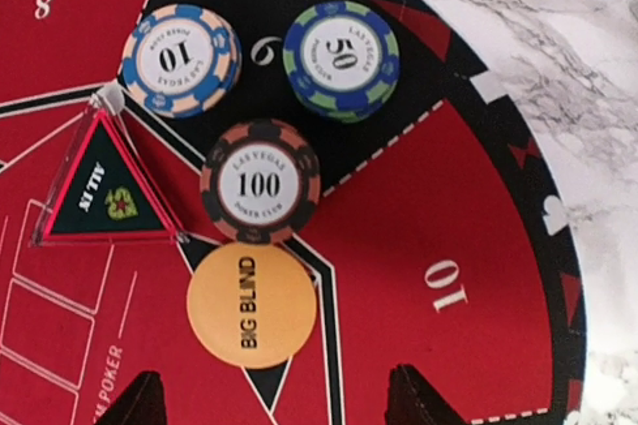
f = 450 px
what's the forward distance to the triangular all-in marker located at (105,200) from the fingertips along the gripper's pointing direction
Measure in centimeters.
8.4 cm

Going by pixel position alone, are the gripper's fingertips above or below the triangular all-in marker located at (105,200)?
below

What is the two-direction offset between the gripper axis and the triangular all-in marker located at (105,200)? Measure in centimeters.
6.6 cm left and 0.1 cm up

